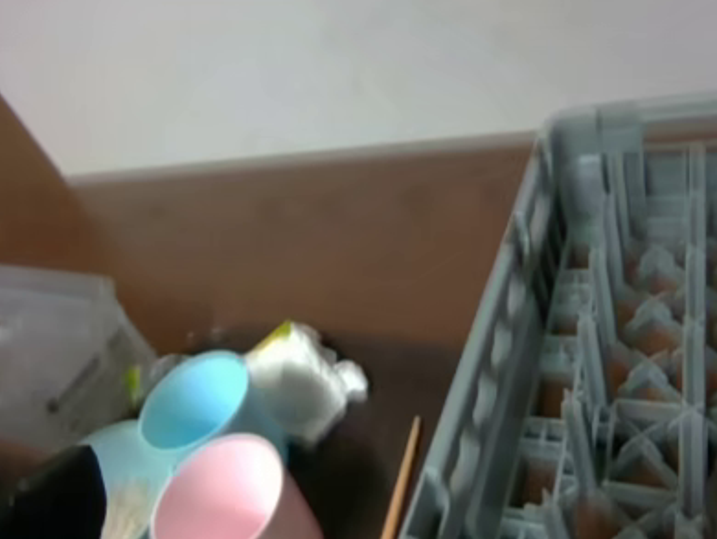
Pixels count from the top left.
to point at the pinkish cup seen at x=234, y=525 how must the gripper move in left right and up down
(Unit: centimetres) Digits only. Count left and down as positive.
9.8, 19.7

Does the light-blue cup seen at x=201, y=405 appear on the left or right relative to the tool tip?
left

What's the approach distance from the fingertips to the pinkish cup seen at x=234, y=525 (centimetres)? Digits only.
17.4

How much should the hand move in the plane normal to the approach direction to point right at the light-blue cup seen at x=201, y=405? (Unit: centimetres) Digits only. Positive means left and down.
14.1, 17.7

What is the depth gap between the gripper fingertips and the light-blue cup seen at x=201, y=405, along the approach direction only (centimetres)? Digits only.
25.8

